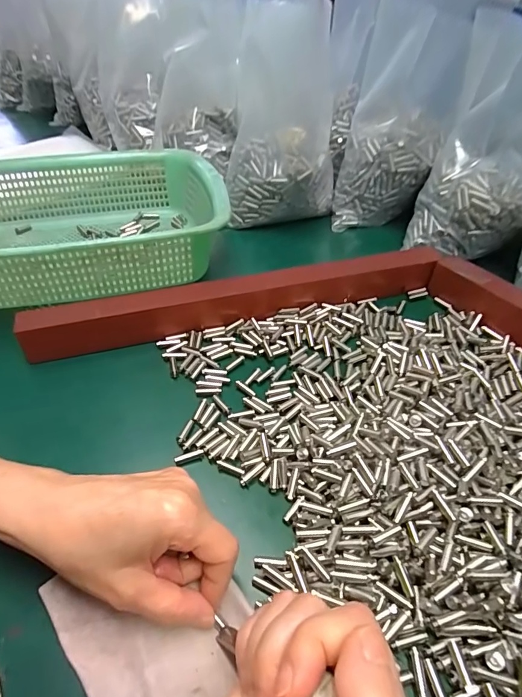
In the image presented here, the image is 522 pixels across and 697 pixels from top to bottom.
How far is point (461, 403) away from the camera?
312mm

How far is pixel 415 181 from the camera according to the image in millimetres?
494

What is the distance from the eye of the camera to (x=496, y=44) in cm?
38.6

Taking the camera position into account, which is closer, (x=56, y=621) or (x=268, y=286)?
(x=56, y=621)

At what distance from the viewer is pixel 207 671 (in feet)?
0.66

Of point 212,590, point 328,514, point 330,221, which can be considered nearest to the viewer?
point 212,590

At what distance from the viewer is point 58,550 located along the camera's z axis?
0.610 ft

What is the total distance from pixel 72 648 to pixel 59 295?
0.29 meters

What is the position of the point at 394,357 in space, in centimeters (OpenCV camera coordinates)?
(11.3, 0.9, 35.9)

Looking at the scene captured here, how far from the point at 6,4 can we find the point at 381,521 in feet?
3.58

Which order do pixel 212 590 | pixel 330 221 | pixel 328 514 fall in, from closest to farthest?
pixel 212 590, pixel 328 514, pixel 330 221

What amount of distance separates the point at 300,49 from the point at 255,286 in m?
0.28

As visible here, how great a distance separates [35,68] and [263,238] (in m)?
0.60

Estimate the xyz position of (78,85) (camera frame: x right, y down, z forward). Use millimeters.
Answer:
(-309, -438, 704)

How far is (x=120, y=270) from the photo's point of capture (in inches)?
15.04

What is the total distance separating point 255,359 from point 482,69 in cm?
33.8

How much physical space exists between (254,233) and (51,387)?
331 mm

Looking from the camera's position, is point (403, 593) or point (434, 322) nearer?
point (403, 593)

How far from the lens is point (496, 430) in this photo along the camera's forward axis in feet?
0.97

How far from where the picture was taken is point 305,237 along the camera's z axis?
1.897 ft

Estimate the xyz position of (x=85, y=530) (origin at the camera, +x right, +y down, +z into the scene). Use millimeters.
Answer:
(-84, 88, 188)

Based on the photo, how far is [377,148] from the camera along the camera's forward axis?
485 mm
